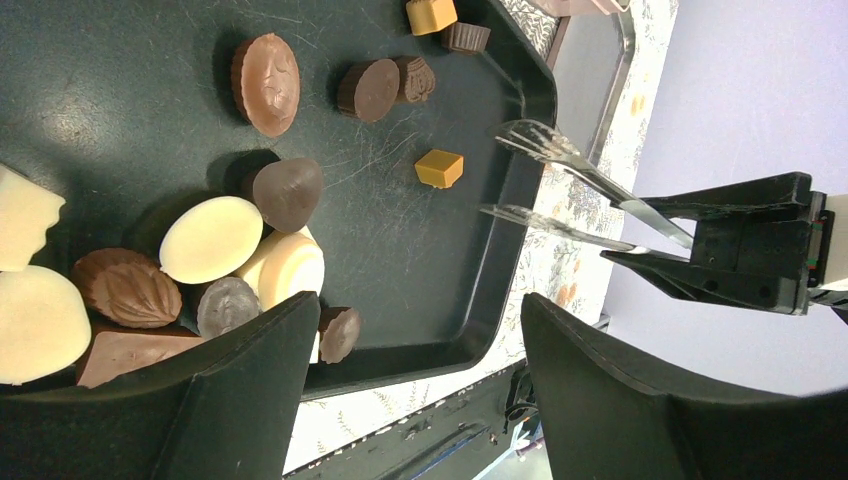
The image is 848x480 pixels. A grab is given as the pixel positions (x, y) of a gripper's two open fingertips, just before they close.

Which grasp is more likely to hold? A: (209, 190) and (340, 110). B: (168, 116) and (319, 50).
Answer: B

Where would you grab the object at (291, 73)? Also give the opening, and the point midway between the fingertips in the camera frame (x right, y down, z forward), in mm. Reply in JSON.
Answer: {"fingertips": [[198, 105], [303, 71]], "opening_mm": 49, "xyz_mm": [-69, -63, 171]}

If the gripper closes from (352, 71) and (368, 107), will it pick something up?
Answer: No

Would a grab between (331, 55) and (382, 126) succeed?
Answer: Yes

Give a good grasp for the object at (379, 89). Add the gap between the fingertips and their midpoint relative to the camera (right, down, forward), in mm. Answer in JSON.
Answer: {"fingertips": [[338, 45], [380, 127]], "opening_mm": 47, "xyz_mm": [-33, -77, 214]}

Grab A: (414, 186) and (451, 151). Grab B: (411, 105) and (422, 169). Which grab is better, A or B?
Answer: A

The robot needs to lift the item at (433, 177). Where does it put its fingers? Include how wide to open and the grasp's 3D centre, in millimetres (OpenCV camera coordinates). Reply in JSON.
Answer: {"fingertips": [[427, 139], [439, 195]], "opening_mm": 39, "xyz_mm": [5, -48, 273]}

